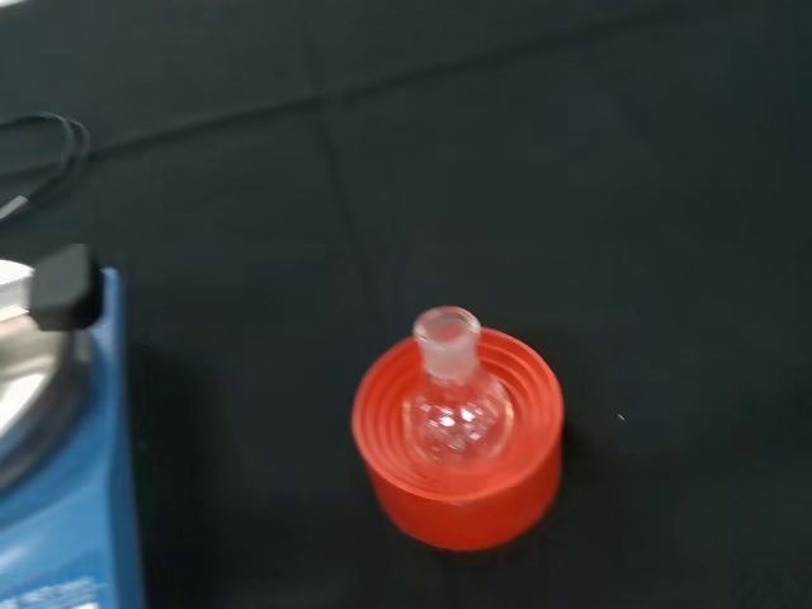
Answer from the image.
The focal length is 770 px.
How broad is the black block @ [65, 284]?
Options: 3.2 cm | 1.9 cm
3.2 cm

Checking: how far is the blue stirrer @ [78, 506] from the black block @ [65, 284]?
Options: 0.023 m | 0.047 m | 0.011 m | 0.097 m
0.097 m

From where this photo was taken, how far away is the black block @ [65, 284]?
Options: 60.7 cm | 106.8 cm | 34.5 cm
34.5 cm

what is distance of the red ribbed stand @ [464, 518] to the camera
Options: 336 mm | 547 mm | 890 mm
336 mm

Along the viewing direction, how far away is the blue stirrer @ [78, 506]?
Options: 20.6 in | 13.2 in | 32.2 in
13.2 in

